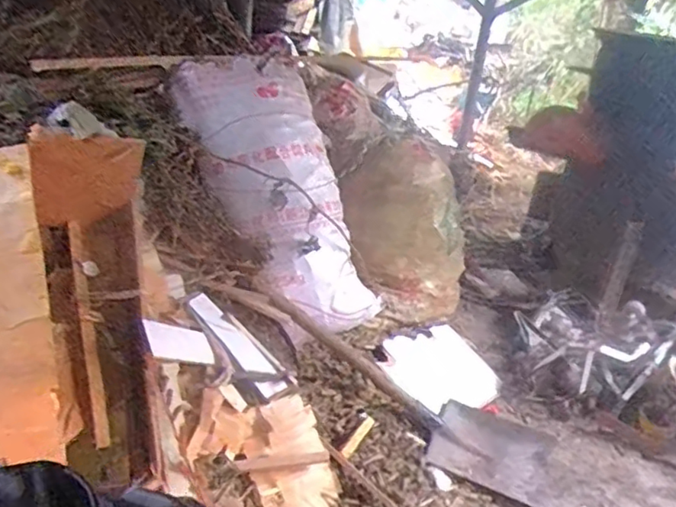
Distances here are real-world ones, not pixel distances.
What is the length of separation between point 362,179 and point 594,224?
1.040 m

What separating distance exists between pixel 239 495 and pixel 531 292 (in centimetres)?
135.2

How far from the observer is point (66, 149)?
3.808 feet

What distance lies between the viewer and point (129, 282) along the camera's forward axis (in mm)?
1160

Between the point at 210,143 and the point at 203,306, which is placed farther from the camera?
the point at 210,143

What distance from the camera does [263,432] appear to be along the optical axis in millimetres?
1208

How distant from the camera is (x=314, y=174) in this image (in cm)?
158.3

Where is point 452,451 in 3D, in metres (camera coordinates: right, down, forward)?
(0.256, 0.445, 1.377)

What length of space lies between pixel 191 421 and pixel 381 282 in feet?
2.554

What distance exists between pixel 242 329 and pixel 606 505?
0.884 metres

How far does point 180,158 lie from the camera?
1.529m

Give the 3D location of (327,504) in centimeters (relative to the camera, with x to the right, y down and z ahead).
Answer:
(-2.0, 48.7, 118.9)

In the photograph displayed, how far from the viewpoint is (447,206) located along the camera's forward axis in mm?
1774

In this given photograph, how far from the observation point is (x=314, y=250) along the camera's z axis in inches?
58.54

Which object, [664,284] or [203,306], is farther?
[664,284]

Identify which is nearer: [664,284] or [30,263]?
[30,263]

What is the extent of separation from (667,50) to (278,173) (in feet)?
4.424

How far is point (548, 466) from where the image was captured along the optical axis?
1.402 meters

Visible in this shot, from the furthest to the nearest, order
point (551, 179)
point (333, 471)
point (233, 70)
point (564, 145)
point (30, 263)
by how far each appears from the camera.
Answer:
point (551, 179)
point (564, 145)
point (233, 70)
point (333, 471)
point (30, 263)

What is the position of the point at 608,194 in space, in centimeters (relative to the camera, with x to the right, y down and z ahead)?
(101.7, -22.2, 230.3)

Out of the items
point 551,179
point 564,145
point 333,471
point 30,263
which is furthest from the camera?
point 551,179

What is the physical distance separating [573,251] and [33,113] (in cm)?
193.1

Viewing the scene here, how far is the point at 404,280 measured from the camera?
5.793 ft
